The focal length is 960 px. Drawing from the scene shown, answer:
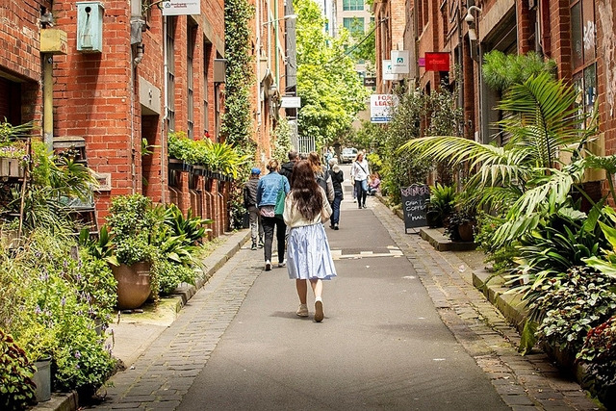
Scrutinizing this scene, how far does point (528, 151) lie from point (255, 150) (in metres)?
17.1

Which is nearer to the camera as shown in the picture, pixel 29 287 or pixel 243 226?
pixel 29 287

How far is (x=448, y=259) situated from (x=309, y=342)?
688 cm

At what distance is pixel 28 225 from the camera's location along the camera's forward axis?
8.56 m

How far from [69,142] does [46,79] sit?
2.61ft

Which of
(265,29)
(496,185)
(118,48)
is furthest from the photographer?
(265,29)

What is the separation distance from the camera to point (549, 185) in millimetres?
8164

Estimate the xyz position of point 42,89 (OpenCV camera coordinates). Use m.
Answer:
(-3.15, -1.38, 11.36)

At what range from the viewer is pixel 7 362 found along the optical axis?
18.9 feet

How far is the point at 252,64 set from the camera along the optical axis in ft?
96.8

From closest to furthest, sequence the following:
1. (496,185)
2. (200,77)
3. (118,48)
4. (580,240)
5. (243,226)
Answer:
1. (580,240)
2. (496,185)
3. (118,48)
4. (200,77)
5. (243,226)

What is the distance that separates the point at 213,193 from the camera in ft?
67.8

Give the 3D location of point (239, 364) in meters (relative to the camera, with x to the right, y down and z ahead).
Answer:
(-0.59, 1.35, 8.15)

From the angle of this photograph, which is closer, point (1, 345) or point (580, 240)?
point (1, 345)

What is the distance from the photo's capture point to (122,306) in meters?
10.5

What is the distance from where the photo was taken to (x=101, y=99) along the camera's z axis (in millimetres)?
12344

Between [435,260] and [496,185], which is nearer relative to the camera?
[496,185]

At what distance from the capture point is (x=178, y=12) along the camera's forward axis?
15086mm

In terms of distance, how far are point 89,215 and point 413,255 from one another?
695 cm

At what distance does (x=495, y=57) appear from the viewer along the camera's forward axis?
10.7 metres

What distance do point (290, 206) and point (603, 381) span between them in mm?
5686

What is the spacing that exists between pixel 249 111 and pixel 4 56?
14882 millimetres

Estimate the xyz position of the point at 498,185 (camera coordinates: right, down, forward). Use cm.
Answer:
(201, -21, 1009)
